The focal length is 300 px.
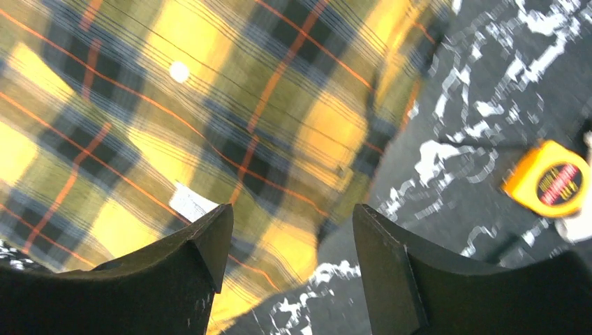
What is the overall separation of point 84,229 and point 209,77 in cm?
20.4

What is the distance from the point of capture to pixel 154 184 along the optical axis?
0.274 m

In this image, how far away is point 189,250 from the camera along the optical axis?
0.298 feet

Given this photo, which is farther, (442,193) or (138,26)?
(442,193)

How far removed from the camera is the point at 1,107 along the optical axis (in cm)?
25.7

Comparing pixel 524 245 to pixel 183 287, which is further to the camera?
pixel 524 245

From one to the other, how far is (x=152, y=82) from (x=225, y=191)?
0.100 meters

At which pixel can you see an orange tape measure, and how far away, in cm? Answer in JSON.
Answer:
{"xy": [555, 181], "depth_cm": 25.4}

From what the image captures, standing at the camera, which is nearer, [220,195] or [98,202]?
[220,195]

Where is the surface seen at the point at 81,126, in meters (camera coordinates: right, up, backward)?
(-0.190, 0.039, -0.264)

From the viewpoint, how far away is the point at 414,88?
0.257m

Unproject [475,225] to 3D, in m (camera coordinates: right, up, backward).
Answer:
(0.169, -0.051, -0.283)

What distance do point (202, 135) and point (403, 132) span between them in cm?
17.0

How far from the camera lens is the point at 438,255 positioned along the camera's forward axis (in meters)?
0.081

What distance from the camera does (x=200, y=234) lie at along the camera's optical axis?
0.102 meters

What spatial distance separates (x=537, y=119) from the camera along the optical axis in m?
0.262

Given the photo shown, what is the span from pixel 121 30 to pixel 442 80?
0.821 ft

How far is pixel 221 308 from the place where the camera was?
0.291 metres
